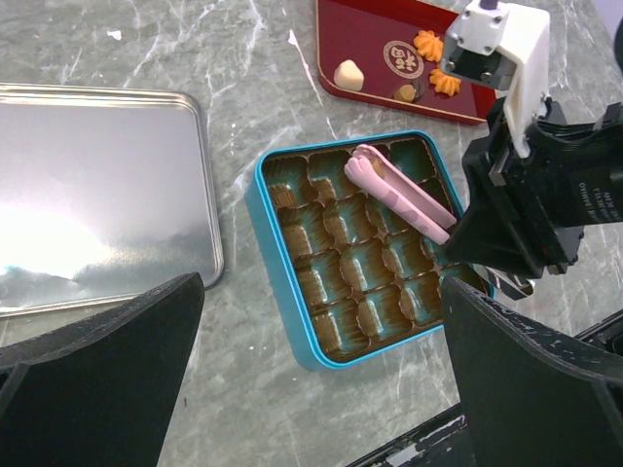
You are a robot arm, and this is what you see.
Need depth of the silver tin lid seen at column 71, row 195 from the camera.
=> About 34.6 cm.
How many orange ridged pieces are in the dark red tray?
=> Two
distance the surface at column 396, row 363 and the red tray seen at column 339, row 29
=> About 38.2 cm.
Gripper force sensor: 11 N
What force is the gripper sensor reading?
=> 11 N
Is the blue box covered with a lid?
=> No, the blue box is open and its divided insert is visible.
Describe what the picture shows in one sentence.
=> A robot gripper with pink fingertips reaches into a blue box with a brown divided insert on a grey marbled surface, with a shiny silver tray or lid to the left and a dark red tray holding a few small pieces at the top.
How far from the camera would you say the surface at column 95, row 116 is?
=> About 37.3 cm.
In this picture, how far from the camera is the surface at column 339, row 176?
=> About 39.8 cm.
